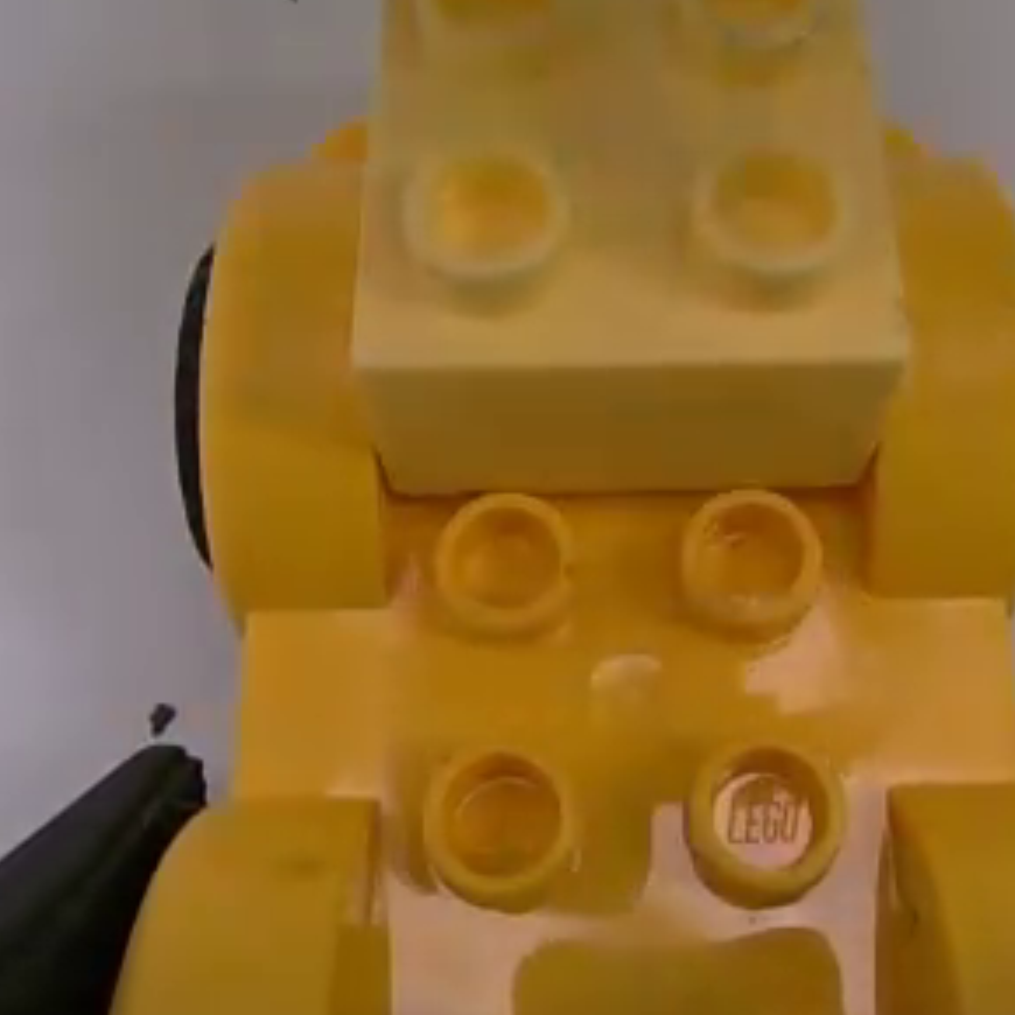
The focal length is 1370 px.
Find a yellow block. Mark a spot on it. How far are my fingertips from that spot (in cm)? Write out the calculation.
Where the fingertips would meet: pixel (642, 820), depth ≈ 9.5 cm
Yellow block: pixel (631, 274), depth ≈ 8.0 cm
Forward = object depth - fingertip depth = 8.0 - 9.5 = -1.5 cm
Right of the fingertips ≈ -0.1 cm
Down from the fingertips ≈ -3.7 cm
Total distance = √(forward² + right² + down²) = √((-1.5)² + (-0.1)² + (-3.7)²) = 4.0 cm
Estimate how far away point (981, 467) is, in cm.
8.8
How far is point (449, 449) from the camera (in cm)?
8.6
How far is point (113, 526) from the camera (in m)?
0.115
